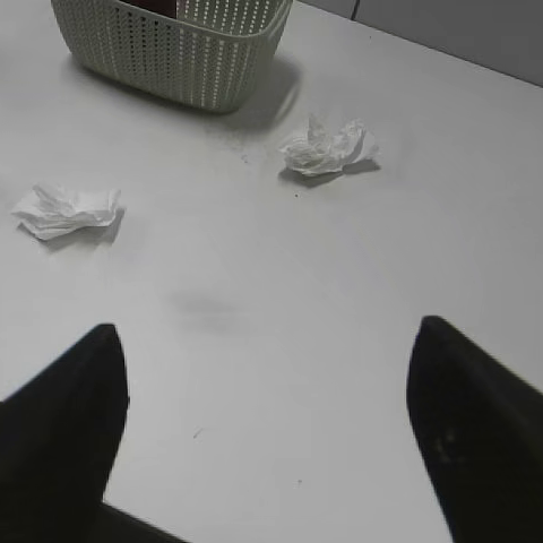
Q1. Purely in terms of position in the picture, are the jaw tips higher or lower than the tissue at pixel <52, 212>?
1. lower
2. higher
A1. 1.

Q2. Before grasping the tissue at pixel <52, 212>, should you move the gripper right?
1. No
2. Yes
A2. 1.

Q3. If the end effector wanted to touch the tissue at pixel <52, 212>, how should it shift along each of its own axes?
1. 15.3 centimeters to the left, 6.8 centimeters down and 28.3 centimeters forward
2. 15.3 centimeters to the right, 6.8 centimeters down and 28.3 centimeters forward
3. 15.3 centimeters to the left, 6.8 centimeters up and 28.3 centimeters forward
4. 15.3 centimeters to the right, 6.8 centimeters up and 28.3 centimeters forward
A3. 1.

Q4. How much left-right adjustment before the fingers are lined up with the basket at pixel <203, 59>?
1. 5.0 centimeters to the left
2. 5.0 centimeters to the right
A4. 1.

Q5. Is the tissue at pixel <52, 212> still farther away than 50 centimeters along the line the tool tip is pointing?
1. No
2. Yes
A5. 1.

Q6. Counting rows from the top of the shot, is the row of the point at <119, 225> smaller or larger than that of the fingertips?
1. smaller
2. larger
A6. 1.

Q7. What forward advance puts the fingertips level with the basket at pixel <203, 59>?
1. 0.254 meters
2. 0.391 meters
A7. 2.

